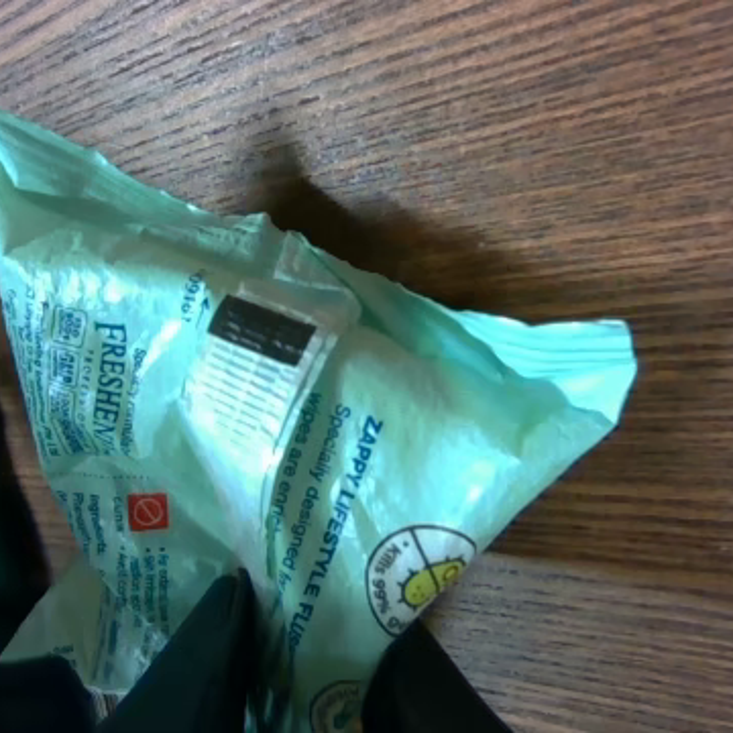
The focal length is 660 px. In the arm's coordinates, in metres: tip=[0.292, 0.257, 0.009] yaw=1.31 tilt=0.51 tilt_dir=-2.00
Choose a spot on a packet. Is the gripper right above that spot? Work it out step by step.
Packet: pixel (304, 428)
Where the gripper would land: (303, 607)
Offset right in the picture ~ 0.006 m
Offset up in the picture ~ 0.034 m
Picture right, in the arm's axes = (cos(yaw), sin(yaw)) = (cos(1.31), sin(1.31)) = (0.258, 0.966)
Picture up, in the arm's axes = (-sin(yaw), cos(yaw)) = (-0.966, 0.258)
Move = offset right * picture right + offset up * picture up = 0.006 * (0.258, 0.966) + 0.034 * (-0.966, 0.258) = (-0.031, 0.015) m
Target = tip + move = (0.292, 0.257) + (-0.031, 0.015) = (0.261, 0.272) m
Length of the move = sqrt((-0.031)**2 + 0.015**2) = 0.034 m
Lined up (within 0.02 m)? 0.034 >= 0.02, so no
